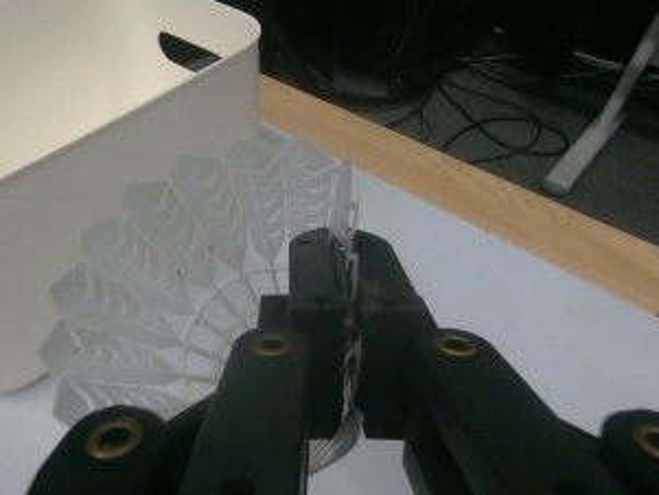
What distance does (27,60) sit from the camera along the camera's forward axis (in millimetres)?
336

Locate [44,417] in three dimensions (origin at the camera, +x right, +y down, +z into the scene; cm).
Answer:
(-16.8, 10.1, 26.6)

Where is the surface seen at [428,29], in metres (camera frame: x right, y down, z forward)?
(0.313, -0.699, 1.550)

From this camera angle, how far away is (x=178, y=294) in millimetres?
165

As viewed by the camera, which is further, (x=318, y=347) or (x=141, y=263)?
(x=141, y=263)

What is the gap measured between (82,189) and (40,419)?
0.146m

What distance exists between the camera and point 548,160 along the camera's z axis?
1.537 metres

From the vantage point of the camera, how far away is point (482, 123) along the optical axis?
1.658 metres

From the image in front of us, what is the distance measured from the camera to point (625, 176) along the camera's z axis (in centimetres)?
150.1

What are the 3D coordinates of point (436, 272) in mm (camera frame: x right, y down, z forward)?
(78, 19, 360)

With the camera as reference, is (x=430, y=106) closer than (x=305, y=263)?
No

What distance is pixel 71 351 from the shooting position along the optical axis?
133 millimetres

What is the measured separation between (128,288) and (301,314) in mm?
98

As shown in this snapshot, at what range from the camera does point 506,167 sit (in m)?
1.507

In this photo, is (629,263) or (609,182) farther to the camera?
(609,182)

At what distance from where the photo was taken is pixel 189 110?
0.256m

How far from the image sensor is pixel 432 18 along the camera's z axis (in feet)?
5.147

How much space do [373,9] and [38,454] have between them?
1.488 meters

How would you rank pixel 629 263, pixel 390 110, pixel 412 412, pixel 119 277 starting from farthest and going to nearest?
1. pixel 390 110
2. pixel 629 263
3. pixel 119 277
4. pixel 412 412

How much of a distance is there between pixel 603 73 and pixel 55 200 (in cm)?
207.1

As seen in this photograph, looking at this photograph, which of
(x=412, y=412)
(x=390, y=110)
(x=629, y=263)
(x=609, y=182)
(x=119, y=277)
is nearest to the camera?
(x=412, y=412)

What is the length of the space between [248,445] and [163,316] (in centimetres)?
12.1

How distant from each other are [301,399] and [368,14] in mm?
1596
